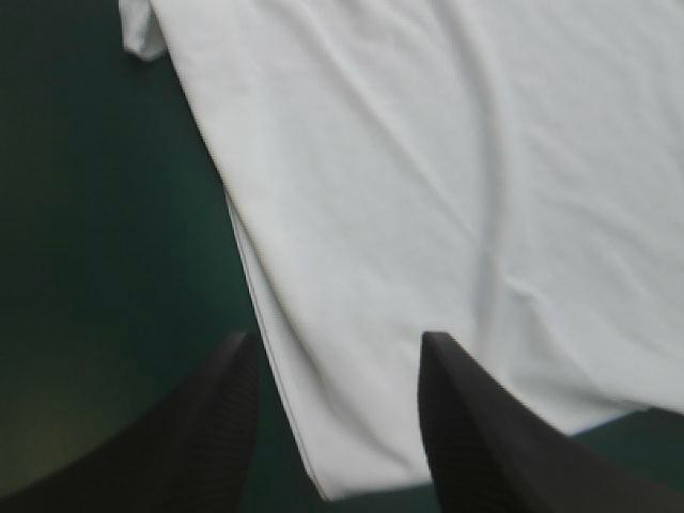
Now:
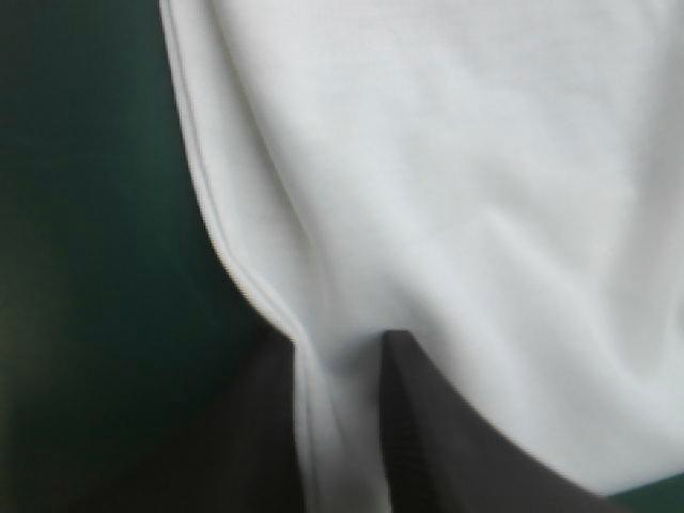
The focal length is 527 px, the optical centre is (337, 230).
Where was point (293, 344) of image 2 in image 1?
moved
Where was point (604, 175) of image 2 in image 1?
[462, 317]
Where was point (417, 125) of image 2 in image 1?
[367, 308]
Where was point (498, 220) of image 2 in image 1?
[412, 345]
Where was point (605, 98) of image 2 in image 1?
[457, 281]
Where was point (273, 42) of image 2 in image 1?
[301, 286]
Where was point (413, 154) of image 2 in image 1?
[367, 321]
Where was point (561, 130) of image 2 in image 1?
[437, 299]
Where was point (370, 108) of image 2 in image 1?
[345, 304]
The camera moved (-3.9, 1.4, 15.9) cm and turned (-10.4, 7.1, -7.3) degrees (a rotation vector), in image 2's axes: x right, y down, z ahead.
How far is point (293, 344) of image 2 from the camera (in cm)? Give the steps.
Same point in image 1: it moved, so can't triangulate
Depth ≈ 10.9 cm
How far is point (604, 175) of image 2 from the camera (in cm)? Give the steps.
Same point in image 1: (462, 317)
Lens distortion: small
Without the rotation = (462, 317) rotated by (10.4, -7.1, 7.3) degrees = (388, 230)
Parallax in x = 388 - 604 = -216 px
Pixels from centre = 388 - 337 = 51 px
Depth = (focal length * move right - pixels from centre * move ahead) / parallax = (527 * (-3.9) - 51 * 15.9) / (-216) = (-2055.3 - 810.9) / (-216) = -2866.2 / (-216) = 13.3 cm
